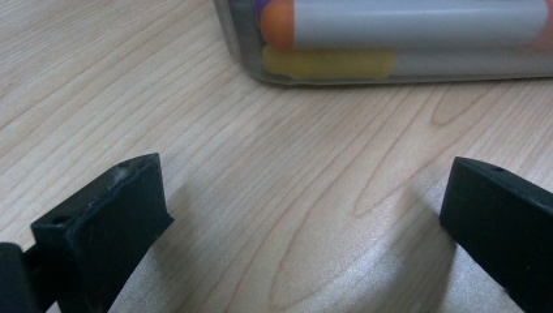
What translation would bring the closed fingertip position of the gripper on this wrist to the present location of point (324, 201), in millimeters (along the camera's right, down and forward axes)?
(7, 8, -13)

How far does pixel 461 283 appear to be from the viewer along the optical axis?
0.089 metres

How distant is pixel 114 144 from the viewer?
0.108 m

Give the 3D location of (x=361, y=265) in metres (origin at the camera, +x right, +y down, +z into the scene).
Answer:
(0.028, 0.035, 0.091)

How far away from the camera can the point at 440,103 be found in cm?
11.8

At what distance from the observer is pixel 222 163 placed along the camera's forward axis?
10.6cm

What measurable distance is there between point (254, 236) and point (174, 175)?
0.122 feet

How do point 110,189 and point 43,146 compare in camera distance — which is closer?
point 110,189

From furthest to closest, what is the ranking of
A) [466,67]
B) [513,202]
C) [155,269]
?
1. [466,67]
2. [155,269]
3. [513,202]

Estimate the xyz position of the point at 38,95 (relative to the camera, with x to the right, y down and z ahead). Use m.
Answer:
(-0.099, -0.025, 0.116)

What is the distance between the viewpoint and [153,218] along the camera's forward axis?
7.9 cm

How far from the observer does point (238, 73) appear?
12.3cm

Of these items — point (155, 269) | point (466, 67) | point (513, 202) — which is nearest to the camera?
point (513, 202)

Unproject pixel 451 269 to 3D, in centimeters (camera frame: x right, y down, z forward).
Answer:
(5.7, 3.6, 9.1)

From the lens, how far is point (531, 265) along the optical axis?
60 mm

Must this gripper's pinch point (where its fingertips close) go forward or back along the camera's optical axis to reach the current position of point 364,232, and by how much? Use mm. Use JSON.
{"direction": "back", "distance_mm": 18}

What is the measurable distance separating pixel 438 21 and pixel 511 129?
0.188 ft

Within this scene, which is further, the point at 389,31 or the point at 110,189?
the point at 389,31

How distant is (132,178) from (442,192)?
0.333ft

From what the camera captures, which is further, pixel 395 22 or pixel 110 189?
pixel 395 22

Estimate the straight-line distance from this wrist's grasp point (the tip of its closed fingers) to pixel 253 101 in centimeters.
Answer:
3.6

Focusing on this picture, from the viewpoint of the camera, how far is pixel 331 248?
0.094 metres

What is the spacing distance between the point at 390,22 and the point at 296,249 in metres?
0.080

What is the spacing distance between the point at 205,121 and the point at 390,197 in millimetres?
76

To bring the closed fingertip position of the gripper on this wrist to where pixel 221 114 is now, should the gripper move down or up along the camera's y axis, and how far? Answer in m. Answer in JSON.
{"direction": "up", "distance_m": 0.025}

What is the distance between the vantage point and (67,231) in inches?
2.06

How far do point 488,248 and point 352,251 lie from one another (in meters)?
0.037
